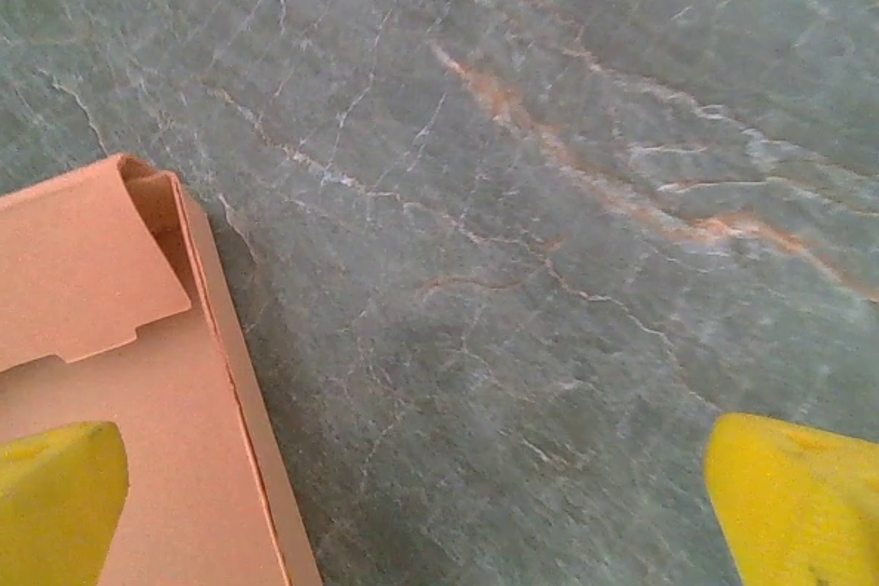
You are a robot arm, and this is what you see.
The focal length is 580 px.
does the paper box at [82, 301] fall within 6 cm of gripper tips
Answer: No.
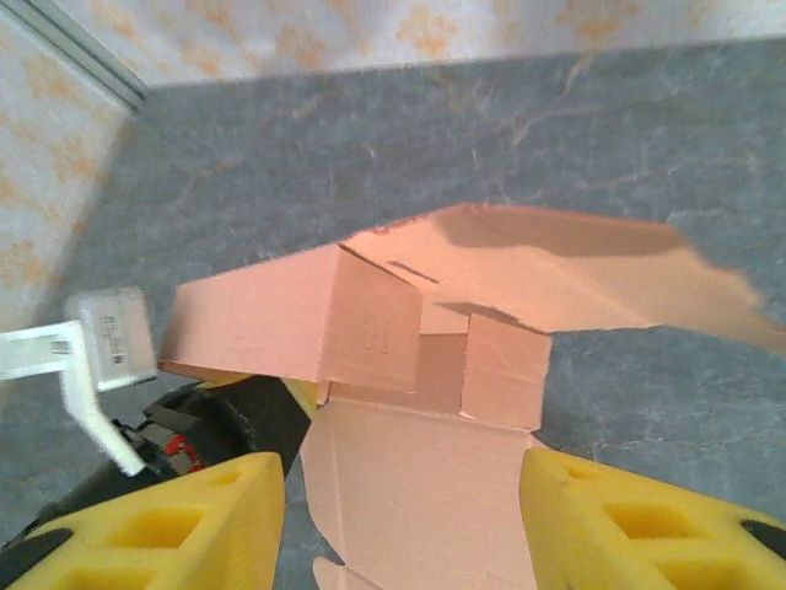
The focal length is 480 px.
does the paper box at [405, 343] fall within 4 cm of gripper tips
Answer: No.
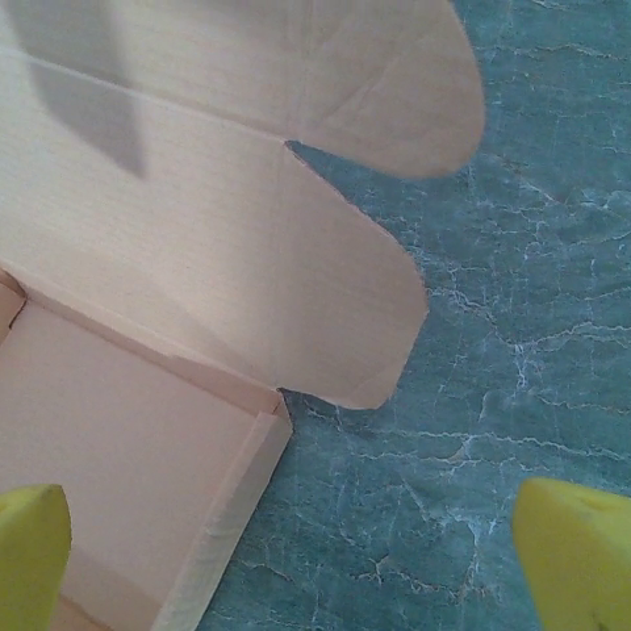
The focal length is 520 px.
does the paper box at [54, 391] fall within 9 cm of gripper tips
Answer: No.
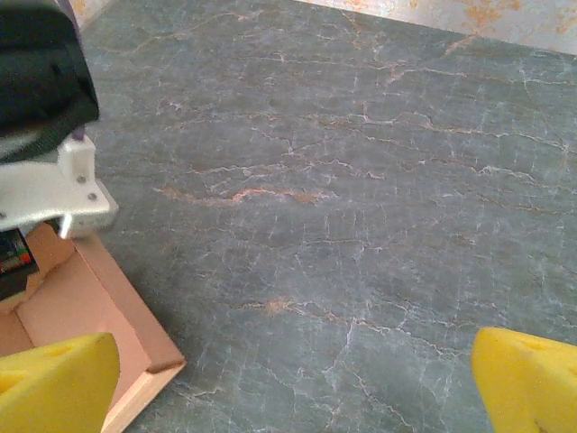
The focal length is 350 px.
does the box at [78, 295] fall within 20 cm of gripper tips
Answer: No.
